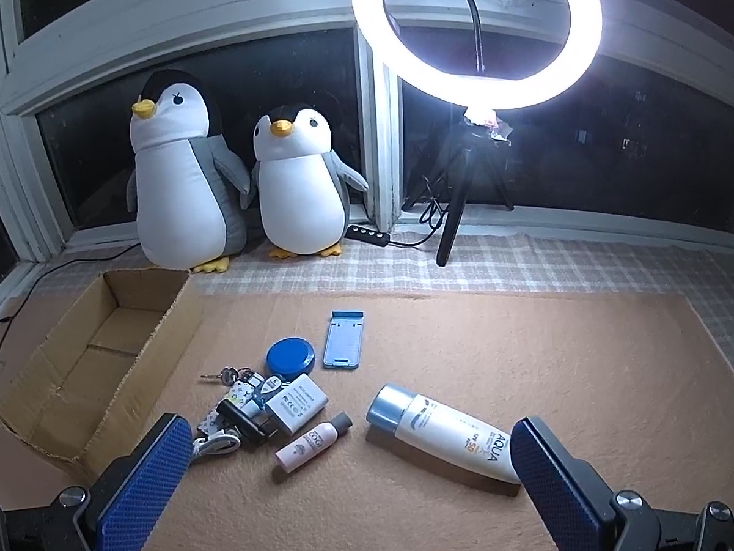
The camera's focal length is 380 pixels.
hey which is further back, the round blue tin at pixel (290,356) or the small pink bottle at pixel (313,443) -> round blue tin
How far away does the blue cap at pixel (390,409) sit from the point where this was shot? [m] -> 0.303
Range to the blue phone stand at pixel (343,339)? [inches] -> 15.8
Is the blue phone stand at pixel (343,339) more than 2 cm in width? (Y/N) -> Y
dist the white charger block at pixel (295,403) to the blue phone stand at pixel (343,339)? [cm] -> 10.6
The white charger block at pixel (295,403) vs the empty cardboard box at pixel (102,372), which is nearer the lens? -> white charger block
